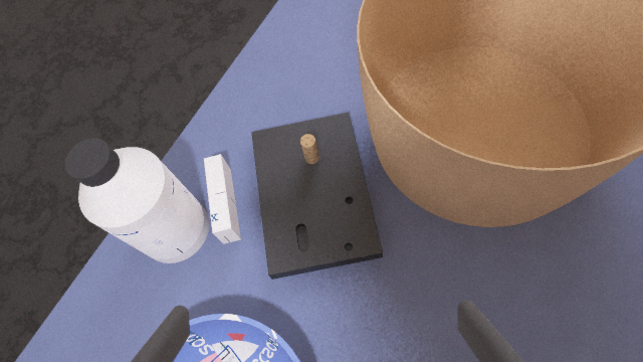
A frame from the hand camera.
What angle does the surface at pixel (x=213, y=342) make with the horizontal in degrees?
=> around 53 deg
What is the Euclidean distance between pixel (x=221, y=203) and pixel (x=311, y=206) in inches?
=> around 3.2in
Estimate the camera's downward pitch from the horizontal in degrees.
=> around 64 deg
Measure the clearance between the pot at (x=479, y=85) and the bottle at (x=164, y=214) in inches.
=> around 6.4in
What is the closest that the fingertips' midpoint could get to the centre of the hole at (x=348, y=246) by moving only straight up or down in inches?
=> around 3.5in
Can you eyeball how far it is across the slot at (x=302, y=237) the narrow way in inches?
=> around 0.4in
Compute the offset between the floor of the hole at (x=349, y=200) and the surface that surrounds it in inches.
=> around 0.3in
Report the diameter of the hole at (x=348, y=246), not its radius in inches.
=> around 0.3in
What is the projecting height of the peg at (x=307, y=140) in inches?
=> around 1.3in
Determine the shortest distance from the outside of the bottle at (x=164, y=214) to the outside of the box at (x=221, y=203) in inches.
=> around 0.4in
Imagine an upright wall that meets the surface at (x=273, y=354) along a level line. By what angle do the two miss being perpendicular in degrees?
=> around 53 deg
